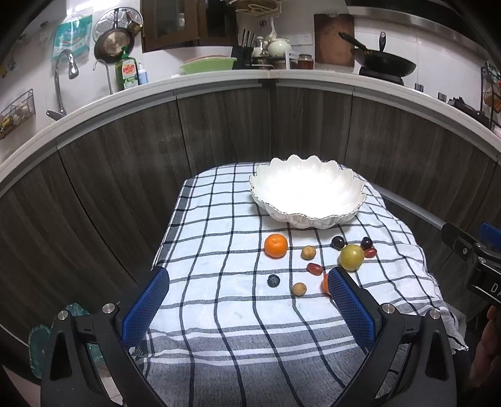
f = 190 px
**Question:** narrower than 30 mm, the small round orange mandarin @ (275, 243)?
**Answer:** no

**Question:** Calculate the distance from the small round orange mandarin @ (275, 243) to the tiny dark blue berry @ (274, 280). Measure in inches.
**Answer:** roughly 2.7 in

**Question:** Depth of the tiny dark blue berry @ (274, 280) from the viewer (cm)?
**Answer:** roughly 30.0 cm

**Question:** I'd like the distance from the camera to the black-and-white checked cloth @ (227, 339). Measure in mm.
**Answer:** roughly 233 mm

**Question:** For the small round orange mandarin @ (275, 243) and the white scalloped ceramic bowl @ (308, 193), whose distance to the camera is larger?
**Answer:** the white scalloped ceramic bowl

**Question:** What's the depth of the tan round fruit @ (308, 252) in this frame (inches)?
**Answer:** roughly 13.0 in

